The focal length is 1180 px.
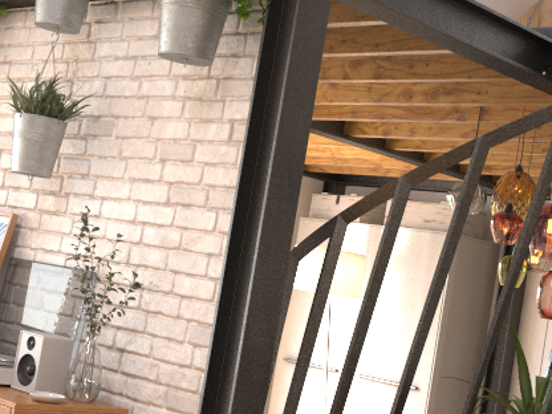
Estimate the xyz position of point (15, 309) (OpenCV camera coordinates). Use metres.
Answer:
(-0.95, 0.38, 4.32)

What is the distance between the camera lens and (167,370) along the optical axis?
3713mm

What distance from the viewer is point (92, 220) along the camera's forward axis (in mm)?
4122

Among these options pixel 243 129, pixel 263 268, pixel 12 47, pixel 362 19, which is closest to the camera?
pixel 263 268

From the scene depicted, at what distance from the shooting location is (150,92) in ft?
13.2

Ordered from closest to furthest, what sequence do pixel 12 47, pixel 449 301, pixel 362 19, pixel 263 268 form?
1. pixel 263 268
2. pixel 362 19
3. pixel 12 47
4. pixel 449 301

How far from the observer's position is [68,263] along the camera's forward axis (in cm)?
418

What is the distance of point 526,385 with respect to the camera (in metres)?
3.33

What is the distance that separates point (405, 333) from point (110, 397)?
4.66 m

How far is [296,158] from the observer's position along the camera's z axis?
3.47 meters

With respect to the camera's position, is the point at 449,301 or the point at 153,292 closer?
the point at 153,292

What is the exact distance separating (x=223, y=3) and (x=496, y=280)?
5.38m

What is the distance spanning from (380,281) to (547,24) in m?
5.62

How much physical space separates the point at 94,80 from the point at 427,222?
4.56 meters

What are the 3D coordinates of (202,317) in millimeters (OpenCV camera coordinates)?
(-228, 343, 3641)

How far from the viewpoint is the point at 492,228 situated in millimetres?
5353

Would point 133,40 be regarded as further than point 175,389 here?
Yes

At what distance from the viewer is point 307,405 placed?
885 centimetres

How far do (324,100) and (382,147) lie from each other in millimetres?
1393

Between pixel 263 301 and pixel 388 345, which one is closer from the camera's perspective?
pixel 263 301

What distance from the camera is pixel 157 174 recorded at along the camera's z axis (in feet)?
12.8

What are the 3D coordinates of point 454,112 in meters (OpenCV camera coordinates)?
(0.89, -0.47, 5.82)

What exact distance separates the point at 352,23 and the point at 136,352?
53.7 inches
